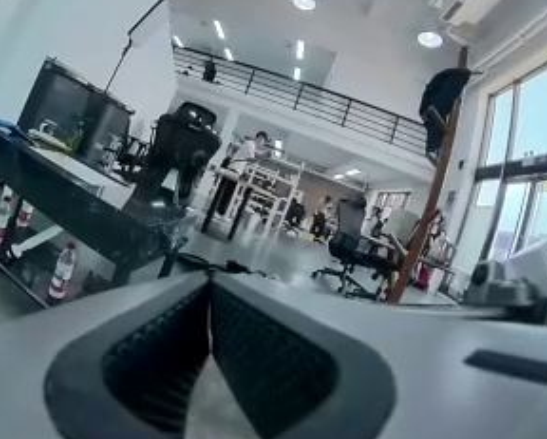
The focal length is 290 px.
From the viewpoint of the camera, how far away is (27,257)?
1027mm

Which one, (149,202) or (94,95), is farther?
(94,95)

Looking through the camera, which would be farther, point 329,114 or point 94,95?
point 329,114

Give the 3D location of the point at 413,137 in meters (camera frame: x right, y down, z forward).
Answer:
(3.246, -1.691, 6.305)

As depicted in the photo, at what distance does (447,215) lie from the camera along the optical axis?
5.89 m

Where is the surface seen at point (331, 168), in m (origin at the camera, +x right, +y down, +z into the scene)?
(1.401, -1.176, 6.895)

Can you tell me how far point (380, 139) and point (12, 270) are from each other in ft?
22.01

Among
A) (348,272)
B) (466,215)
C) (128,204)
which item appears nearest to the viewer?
(128,204)

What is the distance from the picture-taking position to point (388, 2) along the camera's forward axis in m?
4.78

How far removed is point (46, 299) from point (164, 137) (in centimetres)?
138.2

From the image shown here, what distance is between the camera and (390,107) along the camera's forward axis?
6379 mm

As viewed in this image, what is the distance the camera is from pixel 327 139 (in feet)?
20.60

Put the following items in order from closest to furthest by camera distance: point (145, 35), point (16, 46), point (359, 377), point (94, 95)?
1. point (359, 377)
2. point (16, 46)
3. point (145, 35)
4. point (94, 95)

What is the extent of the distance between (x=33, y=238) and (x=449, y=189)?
22.700ft

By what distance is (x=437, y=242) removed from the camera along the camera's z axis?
2.26 metres

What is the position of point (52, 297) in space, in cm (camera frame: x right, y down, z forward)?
(-81.1, 35.5, 92.5)

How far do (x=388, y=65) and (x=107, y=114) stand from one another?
661.5cm

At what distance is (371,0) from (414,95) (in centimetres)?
248.0

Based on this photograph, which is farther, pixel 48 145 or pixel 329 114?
pixel 329 114

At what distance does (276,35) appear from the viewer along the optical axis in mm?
6070

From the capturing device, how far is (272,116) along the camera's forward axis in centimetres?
607.6

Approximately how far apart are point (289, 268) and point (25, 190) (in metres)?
2.98

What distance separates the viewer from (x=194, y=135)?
1.95m
